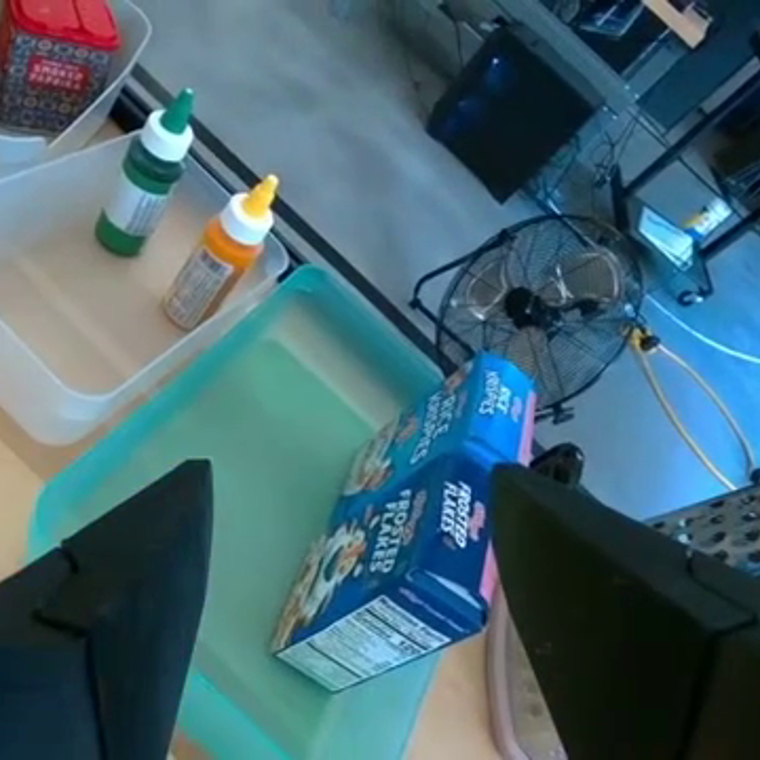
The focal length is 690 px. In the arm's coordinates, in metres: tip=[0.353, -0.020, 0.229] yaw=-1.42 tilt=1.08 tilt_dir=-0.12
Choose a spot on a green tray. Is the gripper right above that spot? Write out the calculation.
Green tray: at (271, 410)
Going straight down, the gripper lands at: (47, 743)
Offset right in the image ≈ 0.098 m
Offset up in the image ≈ 0.204 m
Image right, in the arm's axes = (cos(yaw), sin(yaw)) = (cos(-1.42), sin(-1.42)) = (0.150, -0.989)
Image up, in the arm's axes = (-sin(yaw), cos(yaw)) = (0.989, 0.150)
Move = offset right * image right + offset up * image up = 0.098 * (0.150, -0.989) + 0.204 * (0.989, 0.150) = (0.216, -0.066) m
New position = tip + move = (0.353, -0.020) + (0.216, -0.066) = (0.569, -0.086) m
Distance to move = sqrt(0.216^2 + (-0.066)^2) = 0.226 m
Lined up (within 0.02 m)? 0.226 >= 0.02, so no
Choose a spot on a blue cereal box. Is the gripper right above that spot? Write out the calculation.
Blue cereal box: at (389, 600)
Going straight down, the gripper lands at: (47, 743)
Offset right in the image ≈ 0.110 m
Offset up in the image ≈ 0.049 m
Image right, in the arm's axes = (cos(yaw), sin(yaw)) = (cos(-1.42), sin(-1.42)) = (0.150, -0.989)
Image up, in the arm's axes = (-sin(yaw), cos(yaw)) = (0.989, 0.150)
Move = offset right * image right + offset up * image up = 0.110 * (0.150, -0.989) + 0.049 * (0.989, 0.150) = (0.065, -0.101) m
New position = tip + move = (0.353, -0.020) + (0.065, -0.101) = (0.418, -0.121) m
Distance to move = sqrt(0.065^2 + (-0.101)^2) = 0.120 m
Lined up (within 0.02 m)? 0.120 >= 0.02, so no
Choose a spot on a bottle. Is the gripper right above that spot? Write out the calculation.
Bottle: at (155, 161)
Going straight down, the gripper lands at: (47, 743)
Offset right in the image ≈ -0.020 m, after correcting for the viewing angle (in raw pixels, the point is right of the landing spot)
Offset up in the image ≈ 0.290 m
Image right, in the arm's axes = (cos(yaw), sin(yaw)) = (cos(-1.42), sin(-1.42)) = (0.150, -0.989)
Image up, in the arm's axes = (-sin(yaw), cos(yaw)) = (0.989, 0.150)
Move = offset right * image right + offset up * image up = -0.020 * (0.150, -0.989) + 0.290 * (0.989, 0.150) = (0.284, 0.063) m
New position = tip + move = (0.353, -0.020) + (0.284, 0.063) = (0.637, 0.043) m
Distance to move = sqrt(0.284^2 + 0.063^2) = 0.291 m
Lined up (within 0.02 m)? 0.291 >= 0.02, so no
